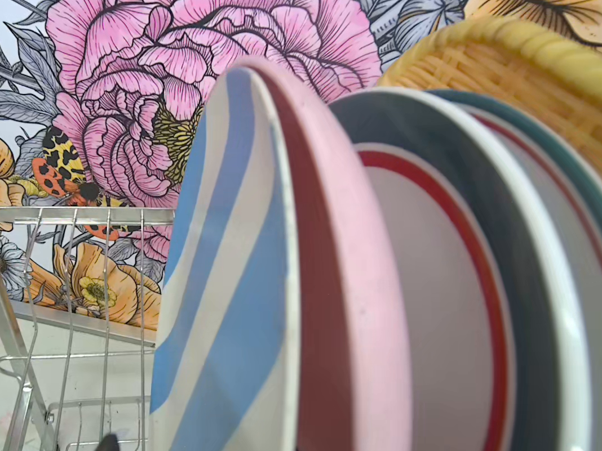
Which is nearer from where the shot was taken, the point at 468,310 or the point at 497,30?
the point at 468,310

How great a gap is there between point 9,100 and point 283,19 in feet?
0.965

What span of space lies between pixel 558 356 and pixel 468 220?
0.138ft

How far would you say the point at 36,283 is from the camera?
0.490 m

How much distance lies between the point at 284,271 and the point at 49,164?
1.408 ft

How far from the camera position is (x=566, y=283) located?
0.323ft

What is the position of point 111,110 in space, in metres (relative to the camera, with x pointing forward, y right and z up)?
(0.361, -0.197, 0.113)

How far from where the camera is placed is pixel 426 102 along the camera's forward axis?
135 millimetres

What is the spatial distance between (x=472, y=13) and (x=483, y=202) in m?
0.290

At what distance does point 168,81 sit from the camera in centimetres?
35.2

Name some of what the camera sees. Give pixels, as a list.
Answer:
- blue-and-white striped plate (221,290)

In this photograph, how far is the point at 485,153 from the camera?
11.8cm

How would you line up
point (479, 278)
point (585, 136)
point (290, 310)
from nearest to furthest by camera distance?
point (290, 310) < point (479, 278) < point (585, 136)

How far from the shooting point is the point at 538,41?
16.2 cm

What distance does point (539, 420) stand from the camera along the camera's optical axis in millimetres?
100

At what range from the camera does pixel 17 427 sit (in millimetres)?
272

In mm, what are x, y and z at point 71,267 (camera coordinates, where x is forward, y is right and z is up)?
(478, -327, -58)

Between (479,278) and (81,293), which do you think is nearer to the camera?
(479,278)
